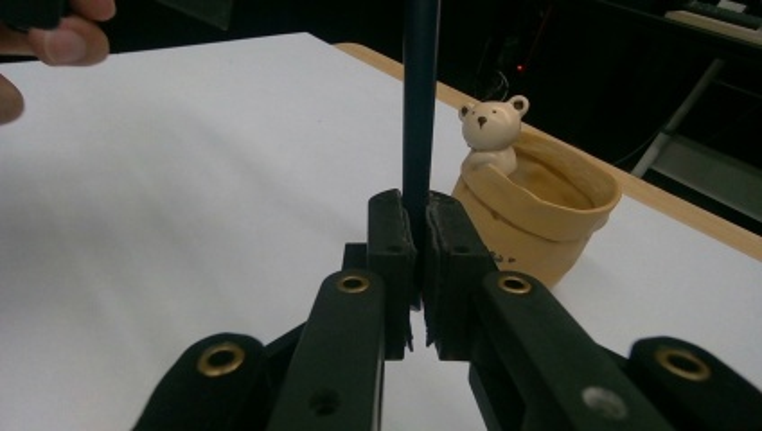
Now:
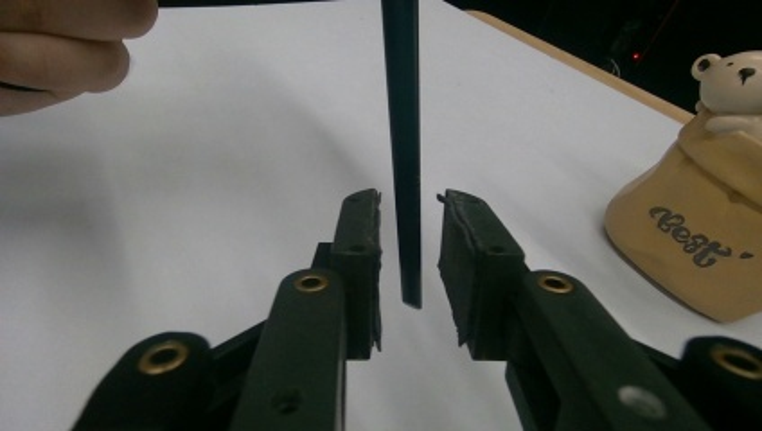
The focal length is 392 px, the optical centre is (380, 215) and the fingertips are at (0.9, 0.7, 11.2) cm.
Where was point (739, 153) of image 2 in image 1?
[491, 181]
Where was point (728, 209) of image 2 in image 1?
[495, 224]
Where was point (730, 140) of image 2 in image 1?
[485, 171]
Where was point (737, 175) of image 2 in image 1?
[493, 198]
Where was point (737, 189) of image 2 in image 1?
[494, 209]
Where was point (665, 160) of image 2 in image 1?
[456, 187]
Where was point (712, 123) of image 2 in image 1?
[473, 157]
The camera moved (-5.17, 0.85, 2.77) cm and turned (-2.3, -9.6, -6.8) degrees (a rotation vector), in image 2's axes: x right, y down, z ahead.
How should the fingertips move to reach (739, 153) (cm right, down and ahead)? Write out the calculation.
Match in image 1: (491, 181)
Lens distortion: small
Without the rotation = (491, 181) rotated by (2.3, 9.6, 6.8) degrees = (571, 181)
Shift in x = 571 - 739 = -168 px
Pixels from centre = 571 - 380 = 191 px
Depth = (focal length * move right - pixels from centre * move ahead) / shift = (392 * (-5.17) - 191 * 2.77) / (-168) = (-2026.64 - 529.07) / (-168) = -2555.71 / (-168) = 15.2 cm
Right of the camera ≈ 14.1 cm
Down from the camera ≈ -2.4 cm
From the fingertips = (right, down, depth) - fingertips = (14.1, -2.4, 15.2) - (0.9, 0.7, 11.2) = (13.2, -3.1, 4.0) cm
Between the fingers? no
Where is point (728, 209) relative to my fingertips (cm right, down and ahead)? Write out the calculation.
Match in image 1: (495, 224)
Lens distortion: small
Without the rotation = (495, 224) rotated by (2.3, 9.6, 6.8) degrees = (569, 227)
Shift in x = 569 - 728 = -159 px
Pixels from centre = 569 - 380 = 189 px
Depth = (focal length * move right - pixels from centre * move ahead) / shift = (392 * (-5.17) - 189 * 2.77) / (-159) = (-2026.64 - 523.53) / (-159) = -2550.17 / (-159) = 16.0 cm
Right of the camera ≈ 14.4 cm
Down from the camera ≈ -0.2 cm
From the fingertips = (right, down, depth) - fingertips = (14.4, -0.2, 16.0) - (0.9, 0.7, 11.2) = (13.5, -0.9, 4.8) cm
Between the fingers? no
